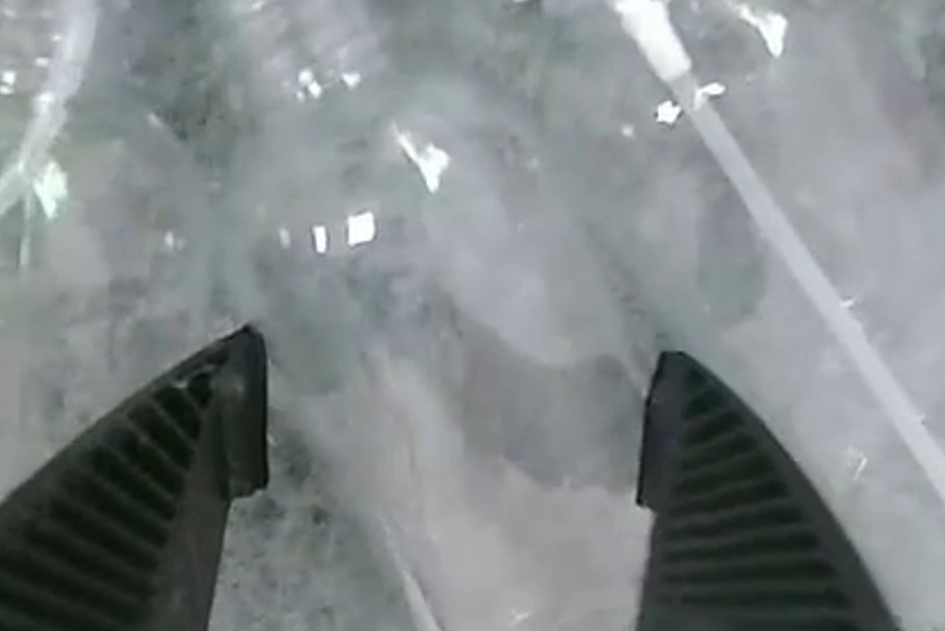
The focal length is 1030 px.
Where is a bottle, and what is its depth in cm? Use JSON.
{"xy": [783, 193], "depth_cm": 15.7}
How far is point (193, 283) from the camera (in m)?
0.15
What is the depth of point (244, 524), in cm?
16.2
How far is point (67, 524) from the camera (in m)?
0.10
